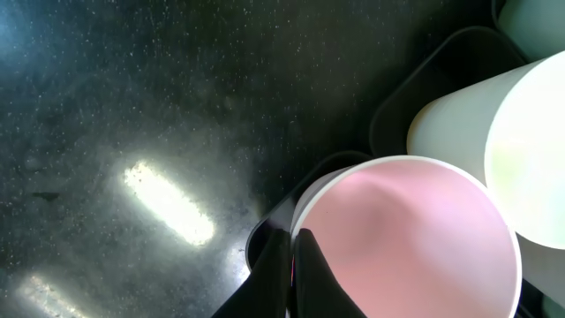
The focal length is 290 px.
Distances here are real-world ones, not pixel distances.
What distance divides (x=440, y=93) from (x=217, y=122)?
0.481ft

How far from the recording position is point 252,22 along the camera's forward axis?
182 mm

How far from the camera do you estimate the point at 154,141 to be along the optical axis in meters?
0.183

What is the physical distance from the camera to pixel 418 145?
168 mm

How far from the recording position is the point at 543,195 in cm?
11.3

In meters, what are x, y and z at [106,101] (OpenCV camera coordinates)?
(-0.107, -0.037, 0.179)

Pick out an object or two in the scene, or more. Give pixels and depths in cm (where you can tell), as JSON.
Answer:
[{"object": "pink cup", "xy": [415, 238]}, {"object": "white cup", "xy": [450, 124], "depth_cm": 13.5}]

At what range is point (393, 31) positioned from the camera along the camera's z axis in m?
0.187

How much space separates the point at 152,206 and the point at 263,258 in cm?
13.2

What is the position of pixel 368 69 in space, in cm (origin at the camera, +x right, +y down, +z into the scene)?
(6.1, -5.9, 18.8)

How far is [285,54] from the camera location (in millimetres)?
184

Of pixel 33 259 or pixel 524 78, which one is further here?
pixel 33 259

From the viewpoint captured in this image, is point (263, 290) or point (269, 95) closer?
point (263, 290)

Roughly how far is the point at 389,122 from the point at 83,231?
0.210 m

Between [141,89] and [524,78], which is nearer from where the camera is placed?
[524,78]

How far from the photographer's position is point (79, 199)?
0.182 meters

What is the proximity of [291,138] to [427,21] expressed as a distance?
0.119 metres

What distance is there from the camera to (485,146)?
0.107m
